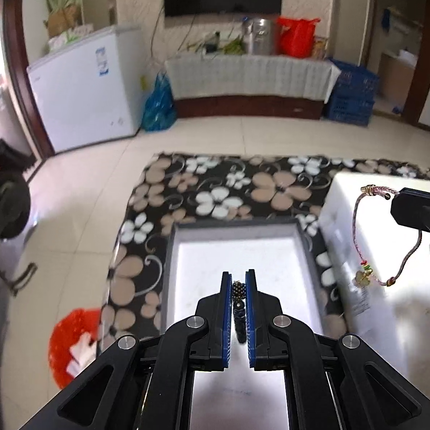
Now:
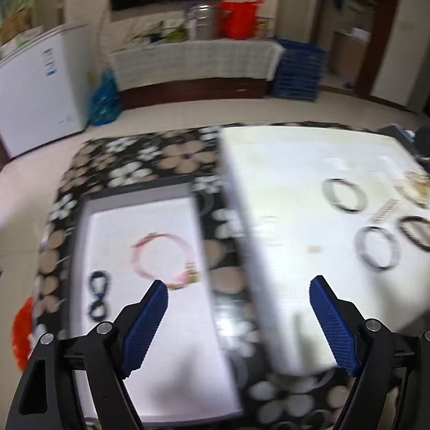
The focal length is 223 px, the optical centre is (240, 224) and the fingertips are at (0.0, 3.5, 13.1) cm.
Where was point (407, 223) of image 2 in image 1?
out of view
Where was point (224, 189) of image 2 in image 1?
[323, 232]
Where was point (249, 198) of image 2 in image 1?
[372, 254]
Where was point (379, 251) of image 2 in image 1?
out of view
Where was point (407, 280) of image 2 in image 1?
out of view
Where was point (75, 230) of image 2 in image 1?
[161, 261]
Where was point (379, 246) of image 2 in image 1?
out of view
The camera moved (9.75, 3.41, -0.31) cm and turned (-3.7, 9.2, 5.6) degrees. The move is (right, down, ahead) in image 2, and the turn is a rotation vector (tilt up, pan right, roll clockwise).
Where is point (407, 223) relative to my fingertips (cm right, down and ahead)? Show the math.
In image 1: out of view, so can't triangulate
Estimated depth ≈ 20.5 cm
Right of the camera ≈ 19.4 cm
Down from the camera ≈ -0.1 cm
From the fingertips = (right, down, depth) - fingertips = (19.4, -0.1, 20.5) - (0.0, 3.5, 13.1) = (19.4, -3.6, 7.4) cm
Between the fingers? no
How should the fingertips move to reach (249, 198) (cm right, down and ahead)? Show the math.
In image 1: (372, 254)
Lens distortion: too large to triangulate
Estimated depth ≈ 20.4 cm
Right of the camera = (x - centre x) × depth / focal length = (249 - 240) × 20.4 / 223 = 0.8 cm
Down from the camera = (y - centre y) × depth / focal length = (198 - 224) × 20.4 / 223 = -2.4 cm
From the fingertips = (right, down, depth) - fingertips = (0.8, -2.4, 20.4) - (0.0, 3.5, 13.1) = (0.8, -5.9, 7.3) cm
Between the fingers? no
